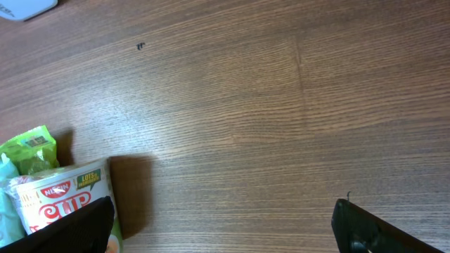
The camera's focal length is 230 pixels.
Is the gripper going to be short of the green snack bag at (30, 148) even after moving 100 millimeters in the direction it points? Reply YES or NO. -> YES
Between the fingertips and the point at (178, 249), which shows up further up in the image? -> the fingertips
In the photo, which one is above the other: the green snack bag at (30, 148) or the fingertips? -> the green snack bag at (30, 148)
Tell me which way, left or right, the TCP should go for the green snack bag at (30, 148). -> left
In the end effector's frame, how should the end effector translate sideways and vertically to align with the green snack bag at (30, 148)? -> 235 millimeters to the left; 68 millimeters down
